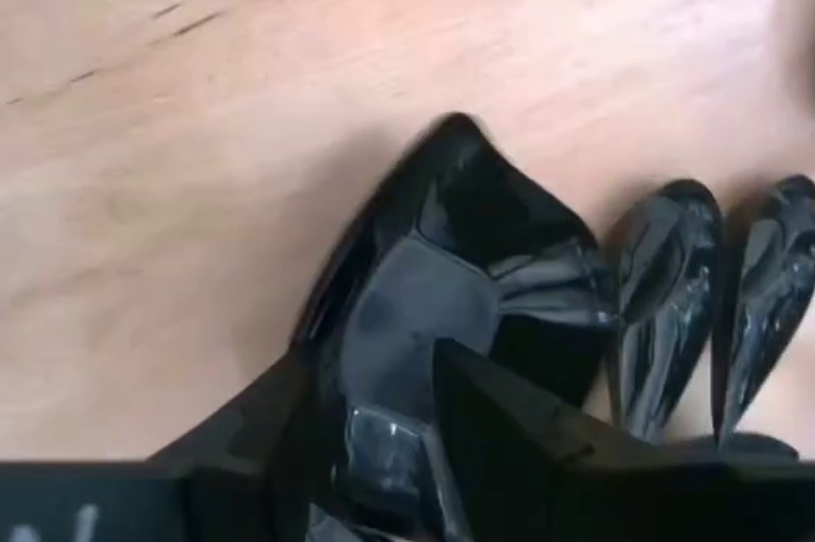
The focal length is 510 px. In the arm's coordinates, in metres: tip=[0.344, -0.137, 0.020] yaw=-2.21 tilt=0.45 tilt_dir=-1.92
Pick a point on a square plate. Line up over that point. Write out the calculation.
Square plate: pixel (455, 288)
Spot straight below the gripper: (380, 365)
Offset right in the picture ≈ 0.013 m
Offset up in the picture ≈ 0.017 m
Picture right, in the arm's axes = (cos(yaw), sin(yaw)) = (cos(-2.21), sin(-2.21)) = (-0.597, -0.803)
Picture up, in the arm's axes = (-sin(yaw), cos(yaw)) = (0.803, -0.597)
Move = offset right × picture right + offset up × picture up = 0.013 × (-0.597, -0.803) + 0.017 × (0.803, -0.597) = (0.006, -0.021) m
Target = tip + move = (0.344, -0.137) + (0.006, -0.021) = (0.350, -0.158) m
Length of the move = √(0.006² + (-0.021)²) = 0.022 m
Lined up before the move (within 0.02 m)? 0.022 ≥ 0.02, so no
